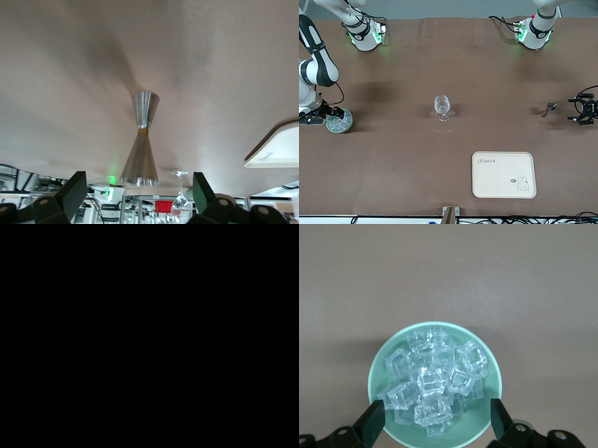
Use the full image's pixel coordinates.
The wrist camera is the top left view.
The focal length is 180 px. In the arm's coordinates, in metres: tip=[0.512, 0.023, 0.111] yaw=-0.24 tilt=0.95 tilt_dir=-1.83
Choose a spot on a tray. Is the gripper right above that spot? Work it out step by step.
Tray: pixel (276, 151)
Spot straight below the gripper: (144, 80)
Offset right in the picture ≈ 0.311 m
Offset up in the picture ≈ -0.254 m
Picture right, in the arm's axes = (cos(yaw), sin(yaw)) = (cos(-0.24), sin(-0.24)) = (0.971, -0.238)
Picture up, in the arm's axes = (-sin(yaw), cos(yaw)) = (0.238, 0.971)
Move = offset right * picture right + offset up * picture up = 0.311 * (0.971, -0.238) + (-0.254) * (0.238, 0.971) = (0.242, -0.321) m
Goal = tip + move = (0.512, 0.023) + (0.242, -0.321) = (0.754, -0.298) m
Distance to move = sqrt(0.242^2 + (-0.321)^2) = 0.402 m
Lined up (within 0.02 m)? 0.402 >= 0.02, so no
